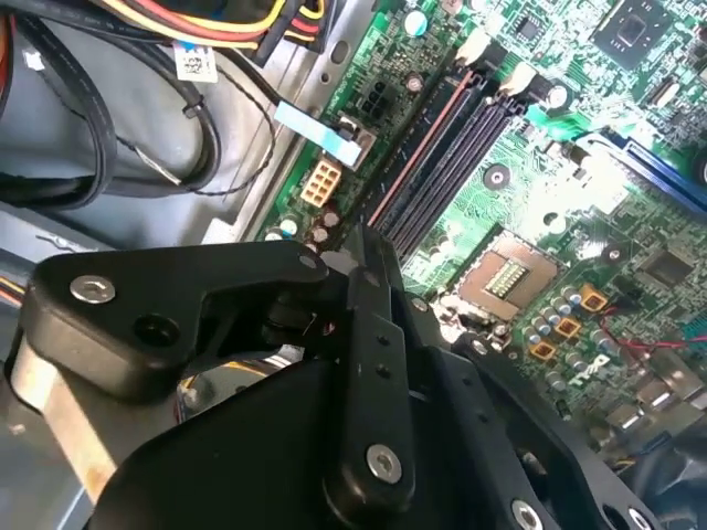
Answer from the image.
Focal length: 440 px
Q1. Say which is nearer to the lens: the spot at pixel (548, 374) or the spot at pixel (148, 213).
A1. the spot at pixel (148, 213)

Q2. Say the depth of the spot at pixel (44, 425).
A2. around 71 millimeters

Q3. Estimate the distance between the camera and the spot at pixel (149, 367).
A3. around 64 millimeters

